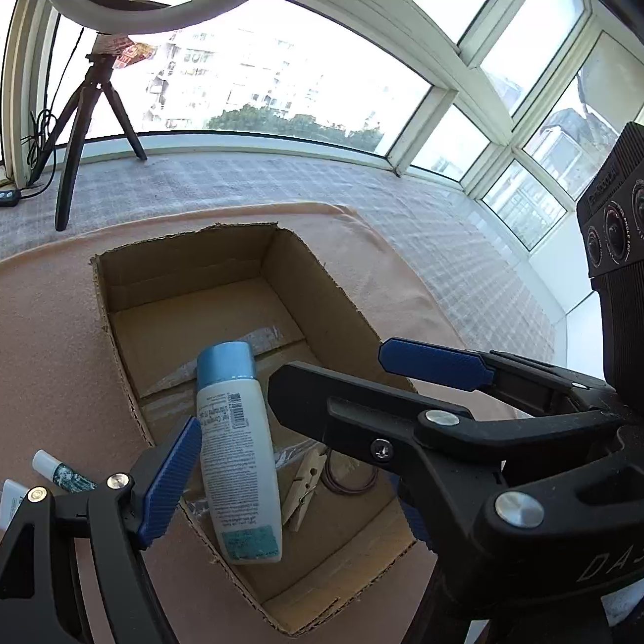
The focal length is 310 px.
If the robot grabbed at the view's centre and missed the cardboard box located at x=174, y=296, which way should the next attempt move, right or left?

left

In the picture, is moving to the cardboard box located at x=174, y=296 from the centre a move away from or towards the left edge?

towards

